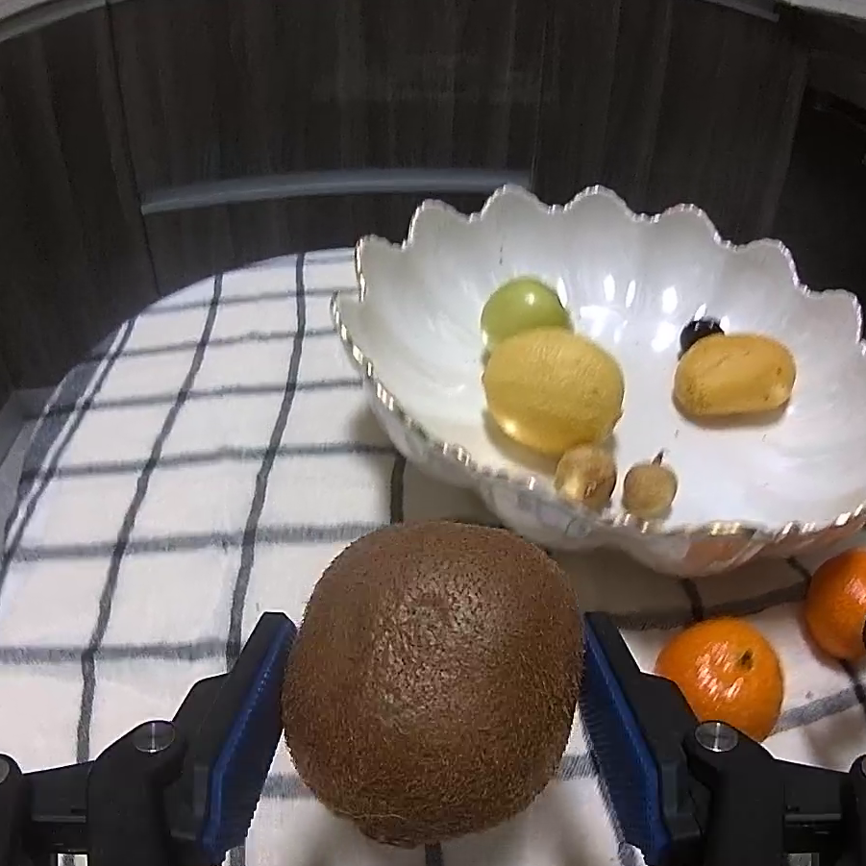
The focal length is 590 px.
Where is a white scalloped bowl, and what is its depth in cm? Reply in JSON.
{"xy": [795, 481], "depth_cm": 24.9}
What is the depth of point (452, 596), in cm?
9.5
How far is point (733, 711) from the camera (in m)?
0.15
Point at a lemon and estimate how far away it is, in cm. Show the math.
Position in the image: (549, 385)
Edge pixels: (489, 411), (618, 368)
Span in pixels = √((618 - 489)² + (411 - 368)²) = 136 px
Actual span ≈ 5.8 cm
Depth = focal length × actual span / span in pixels = 590 × 5.8 / 136 = 25.2 cm
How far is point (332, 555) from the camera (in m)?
0.23
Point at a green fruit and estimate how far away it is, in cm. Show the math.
Position in the image: (523, 303)
Edge pixels: (482, 317), (561, 300)
Span in pixels = √((561 - 482)² + (317 - 300)²) = 81 px
Actual span ≈ 4.1 cm
Depth = focal length × actual span / span in pixels = 590 × 4.1 / 81 = 29.9 cm
